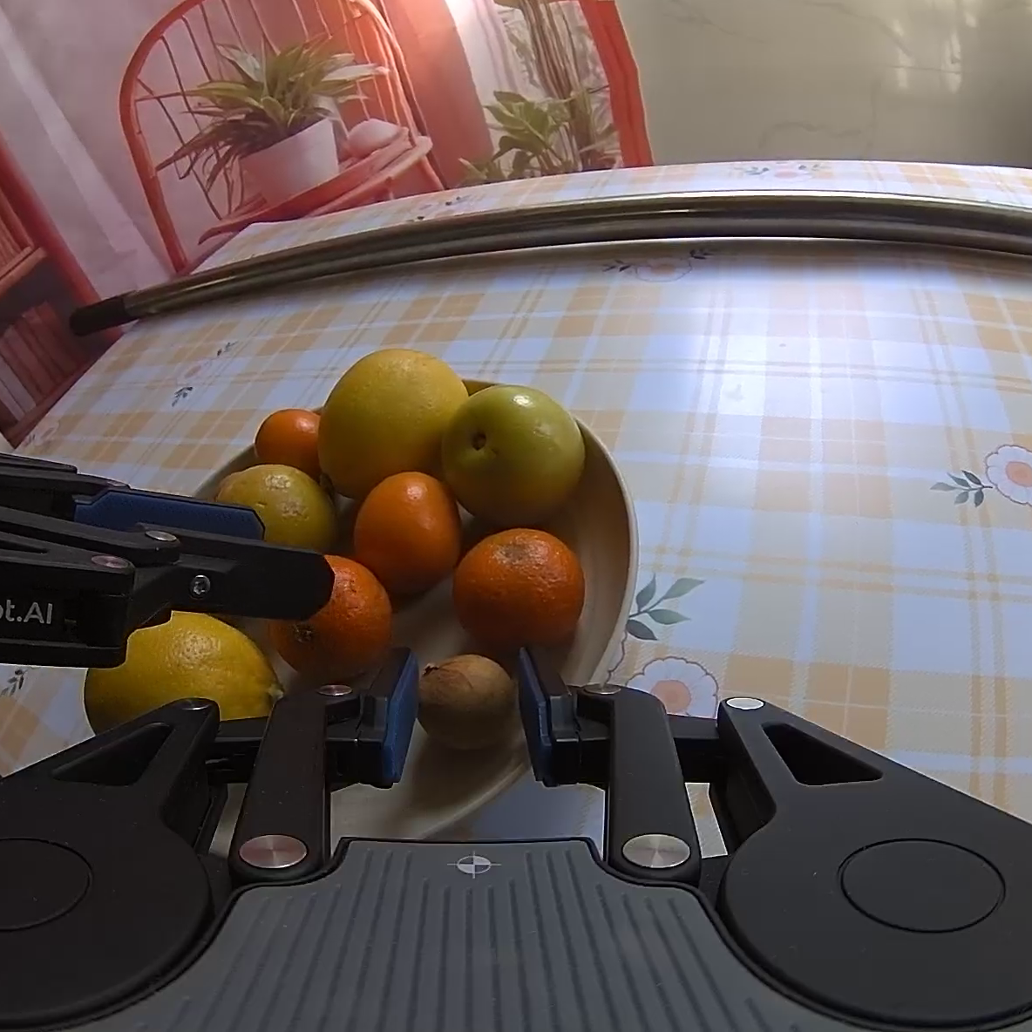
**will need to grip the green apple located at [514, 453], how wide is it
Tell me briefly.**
The green apple located at [514, 453]: about 4.7 centimetres.

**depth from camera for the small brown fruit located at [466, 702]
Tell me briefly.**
The camera is 13.6 centimetres from the small brown fruit located at [466, 702].

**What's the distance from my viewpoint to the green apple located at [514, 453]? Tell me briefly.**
About 19.8 centimetres.

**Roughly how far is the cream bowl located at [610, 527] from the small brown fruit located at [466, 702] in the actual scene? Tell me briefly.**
Roughly 8.0 centimetres in a straight line.

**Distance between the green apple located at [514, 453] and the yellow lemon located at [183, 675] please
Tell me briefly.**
Just about 11.8 centimetres.

